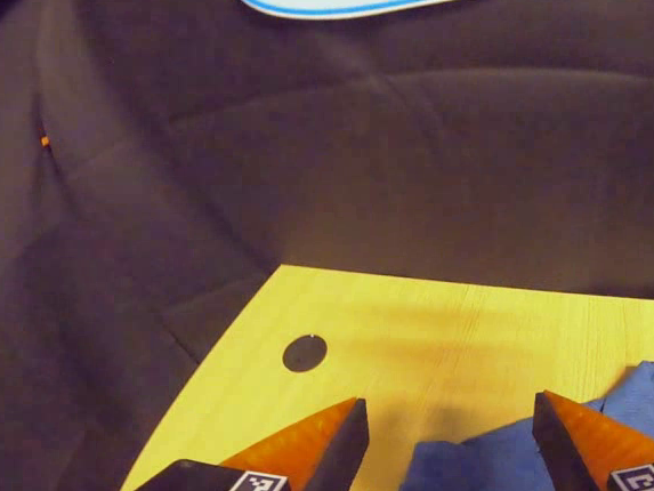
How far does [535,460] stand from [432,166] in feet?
1.029

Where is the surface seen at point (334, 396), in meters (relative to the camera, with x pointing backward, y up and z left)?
(-0.377, -0.188, 0.000)

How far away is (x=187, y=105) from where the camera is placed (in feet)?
1.266

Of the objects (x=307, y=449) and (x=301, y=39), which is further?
(x=301, y=39)

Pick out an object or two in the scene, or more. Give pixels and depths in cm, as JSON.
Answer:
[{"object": "yellow wooden table", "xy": [443, 324], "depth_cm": 39.5}]

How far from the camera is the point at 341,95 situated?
11.67 inches

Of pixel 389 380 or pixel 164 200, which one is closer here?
pixel 389 380

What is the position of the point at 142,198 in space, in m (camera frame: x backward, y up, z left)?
(-0.538, 0.090, 0.308)

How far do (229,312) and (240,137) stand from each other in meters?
0.406

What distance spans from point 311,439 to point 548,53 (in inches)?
10.90

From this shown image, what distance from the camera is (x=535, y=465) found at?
216 millimetres

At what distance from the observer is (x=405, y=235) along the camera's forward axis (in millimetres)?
403

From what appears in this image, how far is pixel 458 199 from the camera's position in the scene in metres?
0.326

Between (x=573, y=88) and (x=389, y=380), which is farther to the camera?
(x=389, y=380)

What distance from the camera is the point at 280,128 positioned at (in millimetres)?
361

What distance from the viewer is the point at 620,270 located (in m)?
0.286

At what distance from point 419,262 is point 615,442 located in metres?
0.361

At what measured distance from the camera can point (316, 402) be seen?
1.242 ft
